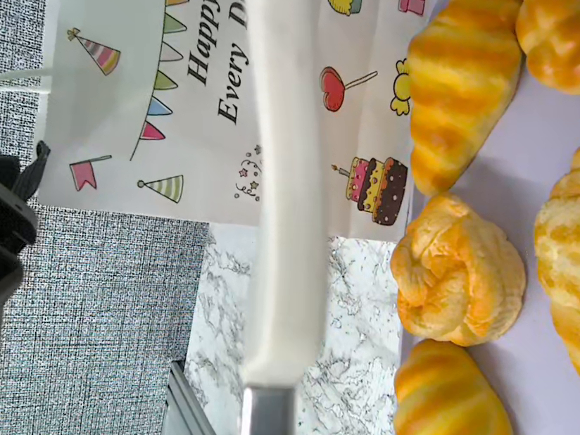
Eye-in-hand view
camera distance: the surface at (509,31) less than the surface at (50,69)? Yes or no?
No
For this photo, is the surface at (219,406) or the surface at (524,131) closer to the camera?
surface at (524,131)
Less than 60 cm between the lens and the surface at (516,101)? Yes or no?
Yes
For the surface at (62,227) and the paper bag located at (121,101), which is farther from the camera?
surface at (62,227)
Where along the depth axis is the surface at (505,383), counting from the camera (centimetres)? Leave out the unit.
29.9
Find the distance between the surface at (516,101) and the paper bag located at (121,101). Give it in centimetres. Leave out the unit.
24.5
